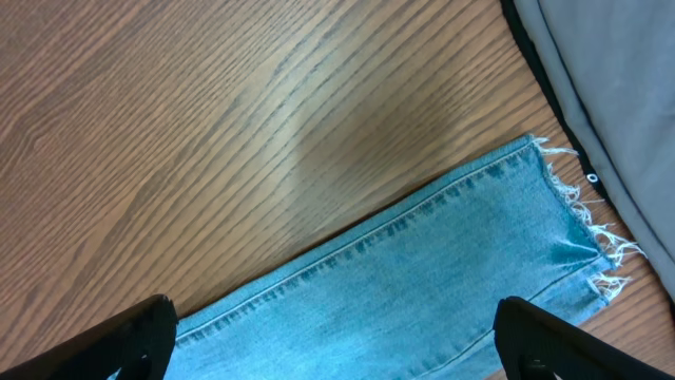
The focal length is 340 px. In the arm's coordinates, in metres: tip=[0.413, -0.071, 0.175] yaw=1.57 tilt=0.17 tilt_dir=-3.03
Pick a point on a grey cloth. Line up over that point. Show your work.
Grey cloth: at (623, 95)
Going straight down, the gripper lands at: (340, 173)
Error right in the picture ≈ 0.197 m
Error up in the picture ≈ 0.060 m
Picture right, in the arm's axes = (cos(yaw), sin(yaw)) = (cos(1.57), sin(1.57)) = (0.001, 1.000)
Picture up, in the arm's axes = (-sin(yaw), cos(yaw)) = (-1.000, 0.001)
Move = error right × picture right + error up × picture up = 0.197 × (0.001, 1.000) + 0.060 × (-1.000, 0.001) = (-0.060, 0.197) m
Target = tip + move = (0.413, -0.071) + (-0.060, 0.197) = (0.353, 0.126) m
Length of the move = √((-0.060)² + 0.197²) = 0.206 m
Lined up before moving (within 0.02 m)? 0.206 ≥ 0.02, so no
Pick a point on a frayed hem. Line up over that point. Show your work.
Frayed hem: at (585, 238)
Going straight down, the gripper lands at: (340, 173)
Error right in the picture ≈ 0.199 m
Error up in the picture ≈ -0.051 m
Picture right, in the arm's axes = (cos(yaw), sin(yaw)) = (cos(1.57), sin(1.57)) = (0.001, 1.000)
Picture up, in the arm's axes = (-sin(yaw), cos(yaw)) = (-1.000, 0.001)
Move = error right × picture right + error up × picture up = 0.199 × (0.001, 1.000) + (-0.051) × (-1.000, 0.001) = (0.051, 0.199) m
Target = tip + move = (0.413, -0.071) + (0.051, 0.199) = (0.464, 0.128) m
Length of the move = √(0.051² + 0.199²) = 0.205 m
Lined up before moving (within 0.02 m)? 0.205 ≥ 0.02, so no
